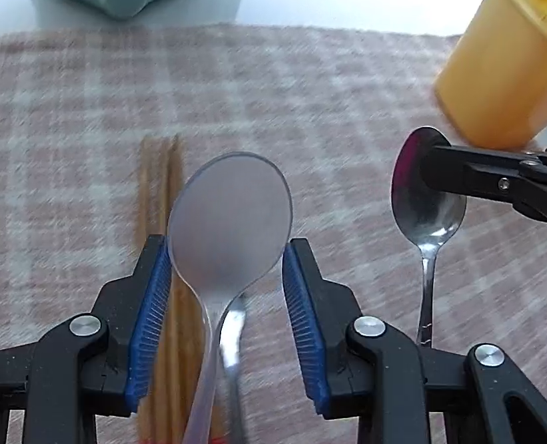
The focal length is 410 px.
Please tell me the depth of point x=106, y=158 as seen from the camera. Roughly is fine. 0.23 m
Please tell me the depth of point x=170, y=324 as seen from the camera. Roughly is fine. 0.19 m
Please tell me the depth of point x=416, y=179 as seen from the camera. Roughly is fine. 0.17 m
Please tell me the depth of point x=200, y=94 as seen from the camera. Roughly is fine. 0.27 m
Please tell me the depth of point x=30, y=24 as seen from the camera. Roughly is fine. 0.25 m
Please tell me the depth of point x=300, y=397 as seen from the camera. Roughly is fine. 0.20 m
